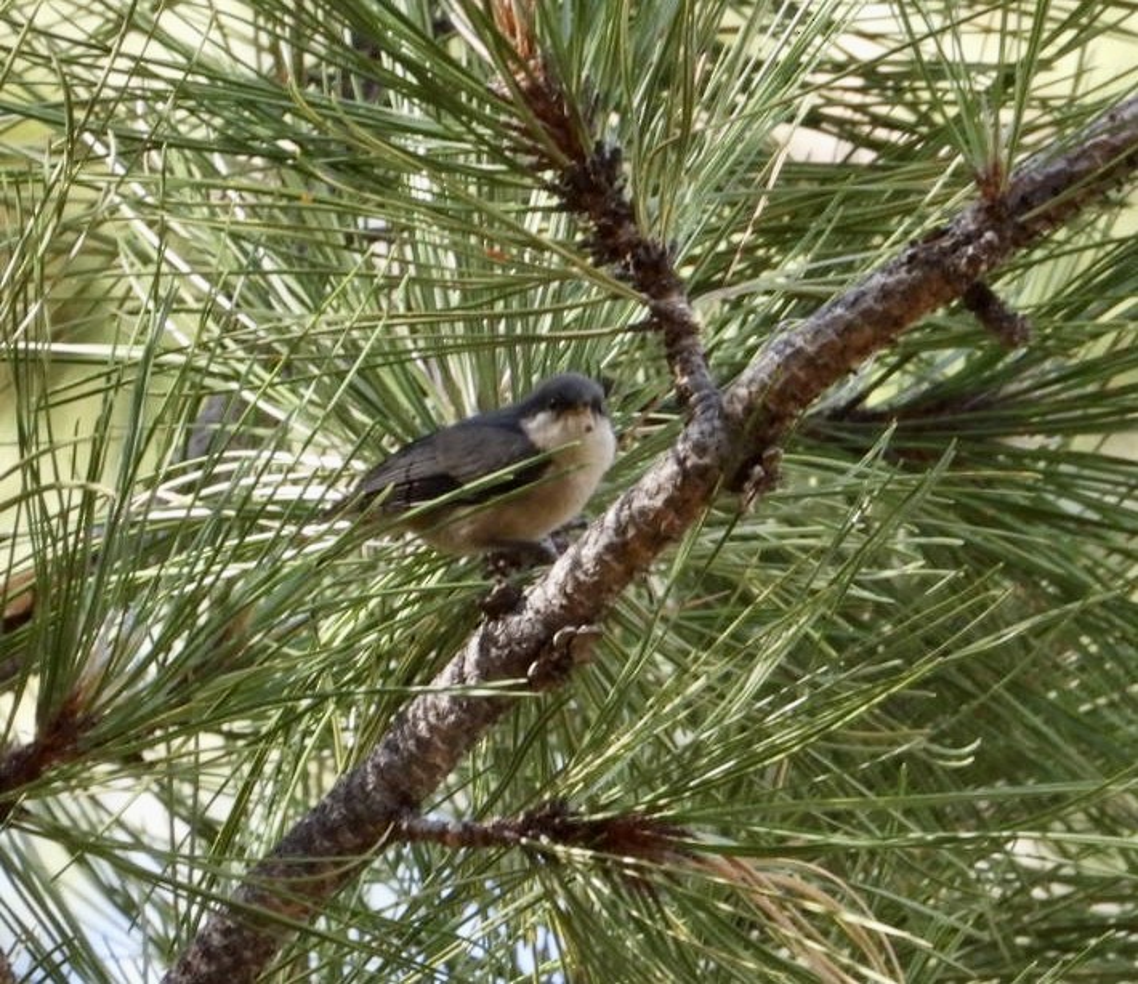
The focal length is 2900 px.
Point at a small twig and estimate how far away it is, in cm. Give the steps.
Pixel: (552, 834)
Opposite edges: (395, 827), (686, 837)
Size in the image = √((686 - 395)² + (837 - 827)²) = 291 px
True size ≈ 7.4 cm
Depth = focal length × true size / size in the image = 2900 × 7.4 / 291 = 73.7 cm
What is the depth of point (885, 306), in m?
0.73
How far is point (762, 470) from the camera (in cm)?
73.7
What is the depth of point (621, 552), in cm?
74.3
